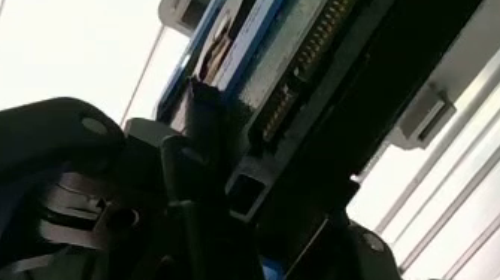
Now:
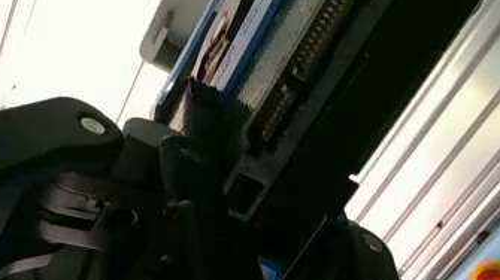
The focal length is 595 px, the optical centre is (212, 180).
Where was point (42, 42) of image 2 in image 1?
[28, 4]
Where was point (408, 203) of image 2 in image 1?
[496, 214]
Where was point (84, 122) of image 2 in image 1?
on the gripper
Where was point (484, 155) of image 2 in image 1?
out of view
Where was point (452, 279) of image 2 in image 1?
out of view
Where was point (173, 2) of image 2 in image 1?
out of view
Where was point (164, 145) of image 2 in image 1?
on the gripper
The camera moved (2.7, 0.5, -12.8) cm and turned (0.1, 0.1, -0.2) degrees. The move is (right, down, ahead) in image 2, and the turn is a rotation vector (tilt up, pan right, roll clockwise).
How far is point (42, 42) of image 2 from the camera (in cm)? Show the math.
Match in image 1: (28, 4)
Lens distortion: small
Without the rotation = (28, 4) rotated by (-0.1, -0.1, 0.2) degrees = (28, 4)
Disparity in y = 4 - 42 = -38 px
Pixels from centre = 4 - 180 = -176 px
Depth = (focal length * move down - pixels from centre * move ahead) / disparity = (595 * 0.5 - (-176) * (-12.8)) / (-38) = (297.5 - 2252.8) / (-38) = -1955.3 / (-38) = 51.5 cm
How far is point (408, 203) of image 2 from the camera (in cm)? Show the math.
Match in image 1: (496, 214)
Lens distortion: small
Without the rotation = (496, 214) rotated by (-0.1, -0.1, 0.2) degrees = (495, 216)
Disparity in x = 495 - 408 = 87 px
Pixels from centre = 495 - 212 = 283 px
Depth = (focal length * move right - pixels from centre * move ahead) / disparity = (595 * 2.7 - 283 * (-12.8)) / 87 = (1606.5 - (-3622.4)) / 87 = 5228.9 / 87 = 60.1 cm
